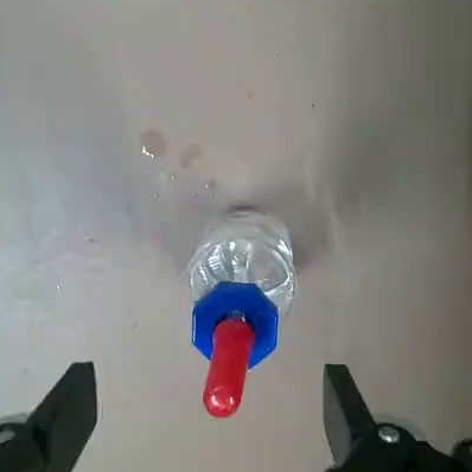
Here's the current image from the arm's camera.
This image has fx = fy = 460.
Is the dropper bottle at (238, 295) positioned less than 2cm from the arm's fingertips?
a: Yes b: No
b
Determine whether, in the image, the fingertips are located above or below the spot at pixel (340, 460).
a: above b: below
a
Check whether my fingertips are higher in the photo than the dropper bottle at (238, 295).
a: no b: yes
a
